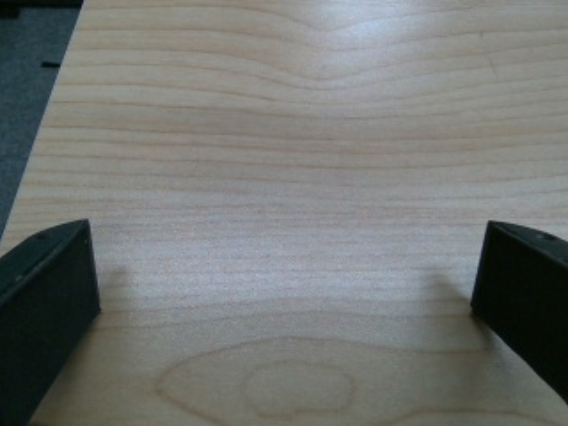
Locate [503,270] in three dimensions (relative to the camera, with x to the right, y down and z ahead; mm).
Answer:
(43, 11, 80)

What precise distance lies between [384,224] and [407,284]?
0.058 ft

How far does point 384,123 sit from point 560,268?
0.072m

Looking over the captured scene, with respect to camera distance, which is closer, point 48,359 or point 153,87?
point 48,359

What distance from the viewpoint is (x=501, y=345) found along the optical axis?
0.324 feet

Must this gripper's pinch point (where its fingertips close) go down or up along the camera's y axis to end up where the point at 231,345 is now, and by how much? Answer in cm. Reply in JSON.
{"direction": "down", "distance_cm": 2.5}

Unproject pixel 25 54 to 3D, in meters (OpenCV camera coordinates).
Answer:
(-0.680, -0.419, 0.951)

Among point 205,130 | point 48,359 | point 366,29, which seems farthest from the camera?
point 366,29

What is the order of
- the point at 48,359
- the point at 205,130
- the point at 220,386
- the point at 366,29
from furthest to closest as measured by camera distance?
the point at 366,29, the point at 205,130, the point at 220,386, the point at 48,359

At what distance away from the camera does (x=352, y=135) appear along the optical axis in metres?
0.124

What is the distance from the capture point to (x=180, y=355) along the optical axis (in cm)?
9.0

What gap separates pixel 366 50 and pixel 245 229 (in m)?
0.083

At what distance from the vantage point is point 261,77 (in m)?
0.132

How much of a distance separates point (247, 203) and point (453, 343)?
0.209 feet

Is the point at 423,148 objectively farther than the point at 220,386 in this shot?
Yes

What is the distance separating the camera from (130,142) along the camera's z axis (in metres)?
0.116

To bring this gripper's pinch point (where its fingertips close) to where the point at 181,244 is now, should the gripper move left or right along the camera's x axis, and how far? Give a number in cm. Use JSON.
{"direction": "left", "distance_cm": 2.7}

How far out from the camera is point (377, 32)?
14.6cm

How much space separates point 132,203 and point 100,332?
0.036 m

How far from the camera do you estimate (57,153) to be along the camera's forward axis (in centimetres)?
11.3

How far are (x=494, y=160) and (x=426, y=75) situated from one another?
0.038 meters

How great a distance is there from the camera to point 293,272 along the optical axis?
0.103 meters

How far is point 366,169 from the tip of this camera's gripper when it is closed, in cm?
3.3

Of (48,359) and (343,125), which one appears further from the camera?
(343,125)

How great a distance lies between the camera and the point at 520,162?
0.410 ft

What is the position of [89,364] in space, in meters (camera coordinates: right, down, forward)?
(-0.046, 0.036, 0.087)

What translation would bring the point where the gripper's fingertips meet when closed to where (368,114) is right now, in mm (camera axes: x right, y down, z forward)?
(28, -40, 14)
